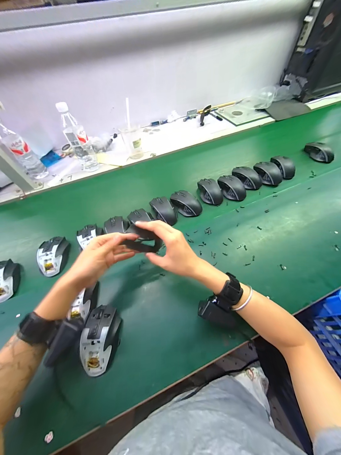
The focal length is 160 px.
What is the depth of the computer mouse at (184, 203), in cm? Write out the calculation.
Opposite edges: (177, 191), (196, 216)
Actual span ≈ 10.4 cm
Span in the image = √((196 - 177)² + (216 - 191)²) = 31 px
Depth = focal length × actual span / span in the image = 160 × 10.4 / 31 = 53.7 cm
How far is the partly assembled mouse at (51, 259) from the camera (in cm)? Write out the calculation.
Opposite edges: (53, 237), (53, 276)
Actual span ≈ 11.1 cm
Span in the image = 276 - 237 = 39 px
Depth = focal length × actual span / span in the image = 160 × 11.1 / 39 = 45.5 cm
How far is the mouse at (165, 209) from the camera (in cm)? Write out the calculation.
Opposite edges: (155, 198), (172, 225)
Actual span ≈ 10.6 cm
Span in the image = √((172 - 155)² + (225 - 198)²) = 32 px
Depth = focal length × actual span / span in the image = 160 × 10.6 / 32 = 53.0 cm
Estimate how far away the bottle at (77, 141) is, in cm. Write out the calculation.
Opposite edges: (59, 102), (94, 171)
Actual span ≈ 28.8 cm
Span in the image = √((94 - 59)² + (171 - 102)²) = 77 px
Depth = focal length × actual span / span in the image = 160 × 28.8 / 77 = 59.8 cm
